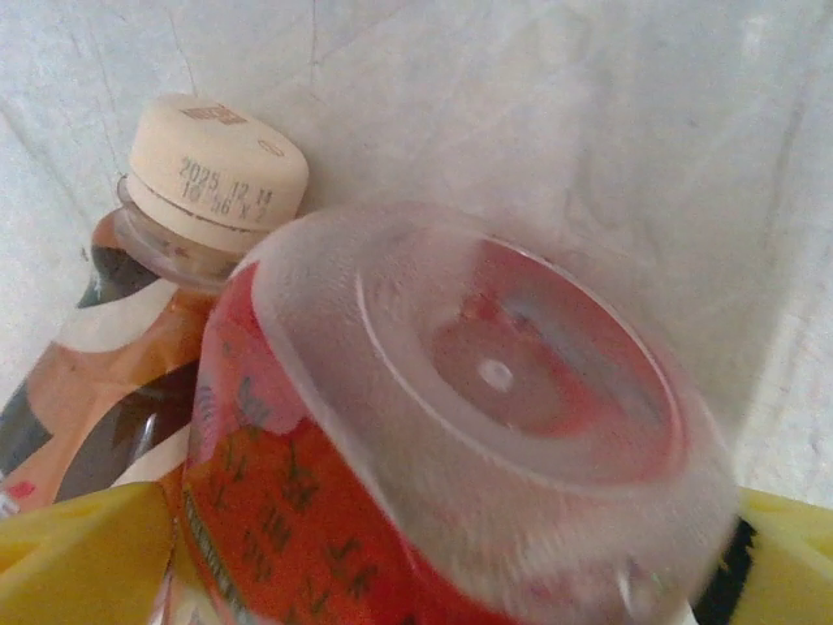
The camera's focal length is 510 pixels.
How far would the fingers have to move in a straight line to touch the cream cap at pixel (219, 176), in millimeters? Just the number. 69
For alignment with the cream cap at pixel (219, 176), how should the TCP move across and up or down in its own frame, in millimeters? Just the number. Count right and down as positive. [-35, -55]
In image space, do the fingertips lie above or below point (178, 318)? below
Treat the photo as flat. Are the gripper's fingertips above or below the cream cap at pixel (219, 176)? below
